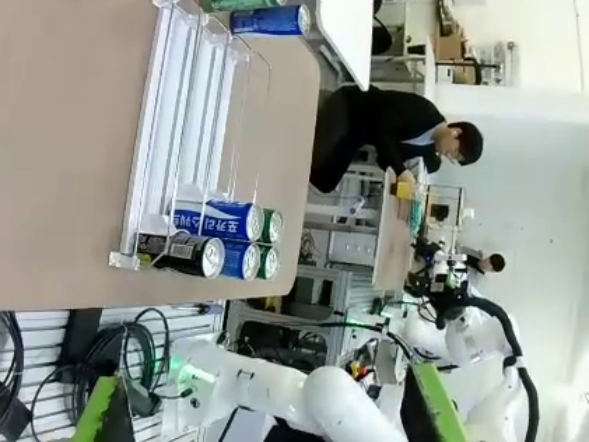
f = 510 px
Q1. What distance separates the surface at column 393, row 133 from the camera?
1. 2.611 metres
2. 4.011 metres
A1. 1

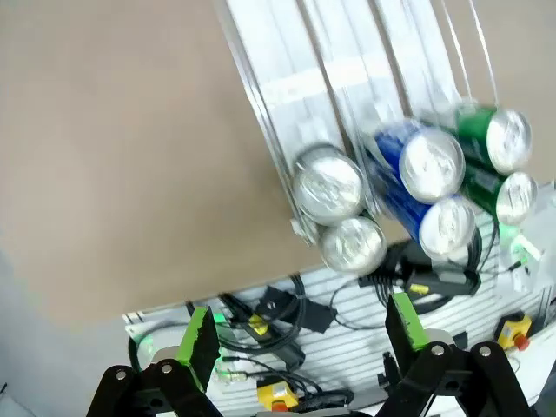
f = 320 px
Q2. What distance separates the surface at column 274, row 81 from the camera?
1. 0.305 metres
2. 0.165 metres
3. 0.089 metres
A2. 1

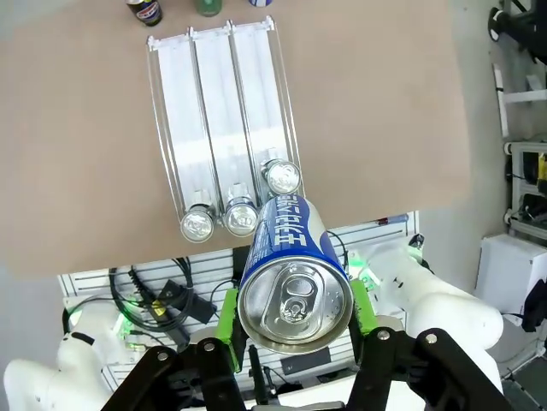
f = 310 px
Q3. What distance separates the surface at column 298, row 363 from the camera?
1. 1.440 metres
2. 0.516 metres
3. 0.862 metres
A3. 3

